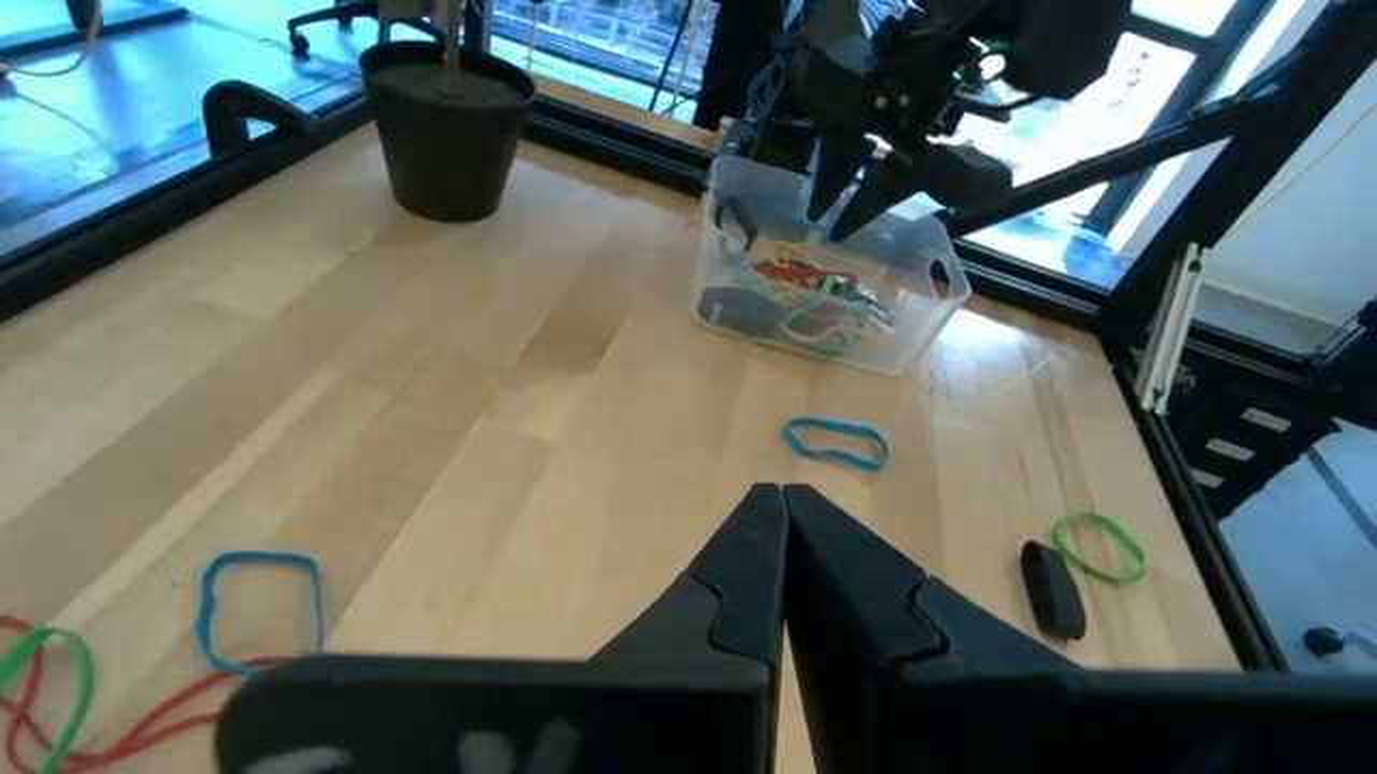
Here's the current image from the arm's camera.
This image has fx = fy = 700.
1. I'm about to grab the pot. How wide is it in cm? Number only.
9.9
